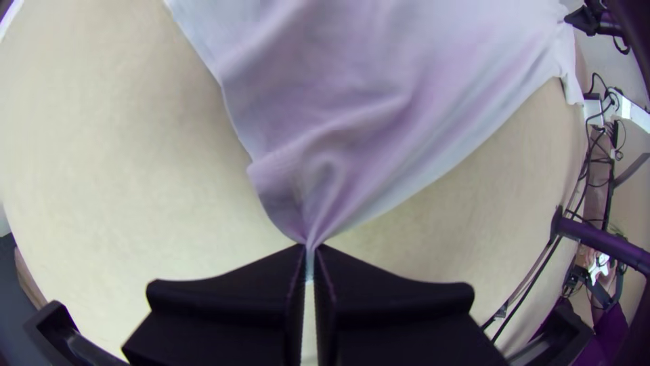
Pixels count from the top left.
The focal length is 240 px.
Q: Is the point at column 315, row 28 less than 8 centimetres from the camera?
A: no
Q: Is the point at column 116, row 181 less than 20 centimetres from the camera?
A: yes
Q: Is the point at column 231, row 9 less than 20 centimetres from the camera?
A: yes
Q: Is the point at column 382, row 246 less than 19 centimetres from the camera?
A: yes
